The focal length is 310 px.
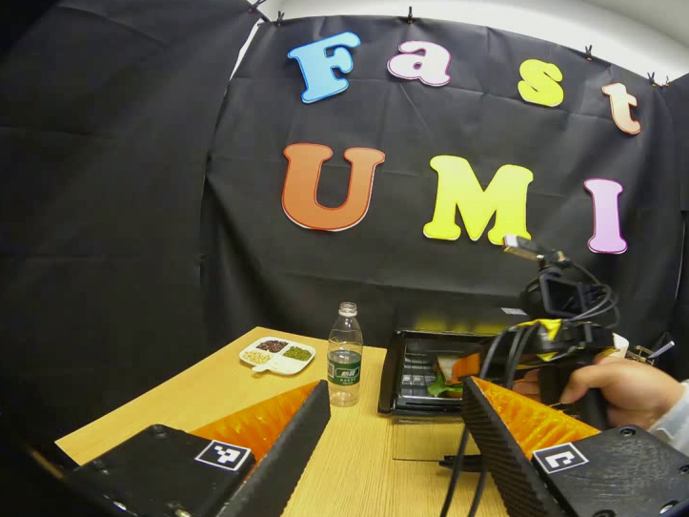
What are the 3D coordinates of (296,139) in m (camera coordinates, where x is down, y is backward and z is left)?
(-0.417, -0.886, 0.163)

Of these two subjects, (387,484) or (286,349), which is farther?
(286,349)

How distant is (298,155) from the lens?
0.89 metres

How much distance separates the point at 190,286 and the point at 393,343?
71.7 cm

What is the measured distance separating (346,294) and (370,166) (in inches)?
17.03

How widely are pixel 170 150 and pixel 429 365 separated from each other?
36.25 inches

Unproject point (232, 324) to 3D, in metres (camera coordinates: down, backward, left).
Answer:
(0.246, -0.951, 0.382)

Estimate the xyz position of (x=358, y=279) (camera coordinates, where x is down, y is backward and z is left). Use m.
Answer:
(0.067, -0.877, -0.040)

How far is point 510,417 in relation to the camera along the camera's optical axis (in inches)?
3.62

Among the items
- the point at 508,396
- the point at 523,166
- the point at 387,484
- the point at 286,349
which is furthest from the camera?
the point at 523,166

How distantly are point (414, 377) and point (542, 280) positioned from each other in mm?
357

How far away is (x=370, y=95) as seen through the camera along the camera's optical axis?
33.49 inches

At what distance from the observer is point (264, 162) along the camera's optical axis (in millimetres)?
896

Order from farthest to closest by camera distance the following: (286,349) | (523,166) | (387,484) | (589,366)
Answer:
1. (523,166)
2. (286,349)
3. (387,484)
4. (589,366)

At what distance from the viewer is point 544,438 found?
7.1 centimetres

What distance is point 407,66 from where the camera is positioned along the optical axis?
2.715 ft

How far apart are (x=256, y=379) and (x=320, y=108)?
0.88m

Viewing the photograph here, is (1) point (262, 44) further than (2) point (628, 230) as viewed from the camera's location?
Yes

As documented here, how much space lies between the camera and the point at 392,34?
82.2 centimetres

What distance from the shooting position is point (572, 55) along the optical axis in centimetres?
69.3

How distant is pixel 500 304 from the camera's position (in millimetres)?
813

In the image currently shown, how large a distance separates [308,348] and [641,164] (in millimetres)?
1261
